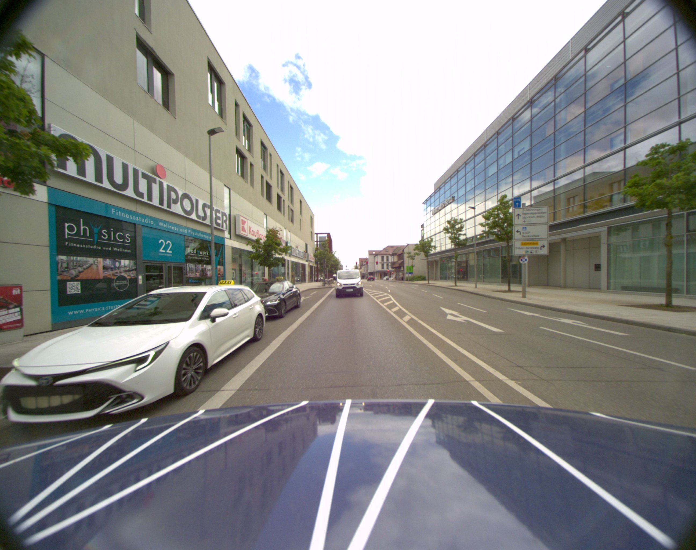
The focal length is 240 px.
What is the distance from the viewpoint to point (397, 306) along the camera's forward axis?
12608mm

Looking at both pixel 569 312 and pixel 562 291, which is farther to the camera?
pixel 562 291

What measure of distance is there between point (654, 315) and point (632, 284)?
25.4 ft

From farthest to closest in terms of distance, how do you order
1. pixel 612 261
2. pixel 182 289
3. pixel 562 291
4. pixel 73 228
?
pixel 562 291 > pixel 612 261 > pixel 182 289 > pixel 73 228

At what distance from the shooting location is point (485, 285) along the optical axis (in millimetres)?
29354

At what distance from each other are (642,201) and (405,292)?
14423mm

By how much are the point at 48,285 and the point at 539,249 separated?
2086 centimetres

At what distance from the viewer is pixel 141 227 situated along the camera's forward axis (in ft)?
32.8

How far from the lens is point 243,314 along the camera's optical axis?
5.34m

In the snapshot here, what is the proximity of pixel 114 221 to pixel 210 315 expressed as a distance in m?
7.74

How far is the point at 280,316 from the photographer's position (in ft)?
30.3

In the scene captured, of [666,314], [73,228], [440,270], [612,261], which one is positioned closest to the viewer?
[73,228]

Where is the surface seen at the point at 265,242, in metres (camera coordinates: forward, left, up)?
(19.67, 6.75, 2.84)

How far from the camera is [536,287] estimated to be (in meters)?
22.3

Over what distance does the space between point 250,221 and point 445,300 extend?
16.9 meters

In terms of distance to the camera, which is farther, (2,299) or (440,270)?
(440,270)

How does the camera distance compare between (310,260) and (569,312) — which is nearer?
(569,312)

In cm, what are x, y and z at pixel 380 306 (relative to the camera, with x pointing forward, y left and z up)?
(1251, -159, -148)

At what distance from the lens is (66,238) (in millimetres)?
7381

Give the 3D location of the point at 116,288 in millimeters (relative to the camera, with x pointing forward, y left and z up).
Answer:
(8963, 8537, -394)

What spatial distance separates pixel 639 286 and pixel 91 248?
86.2 ft

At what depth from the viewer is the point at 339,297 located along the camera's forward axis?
57.3 ft

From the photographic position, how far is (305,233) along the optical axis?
47.7 metres
